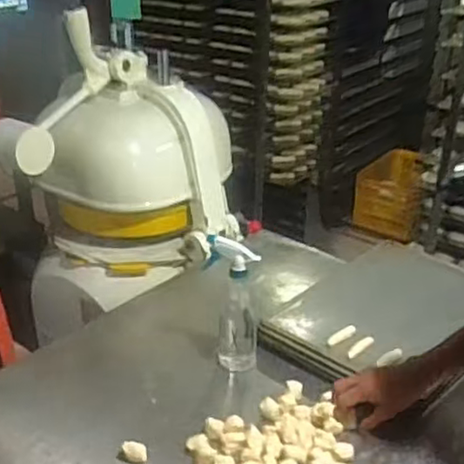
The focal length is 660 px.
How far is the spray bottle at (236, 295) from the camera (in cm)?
112.9
